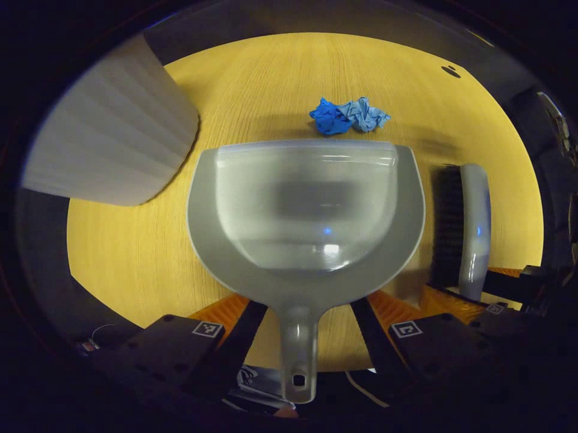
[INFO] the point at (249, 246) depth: 5.7 inches
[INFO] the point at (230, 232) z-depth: 5.8 inches
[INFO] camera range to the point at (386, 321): 3.0 inches
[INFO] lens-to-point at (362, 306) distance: 3.9 inches
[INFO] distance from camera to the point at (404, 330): 2.3 inches
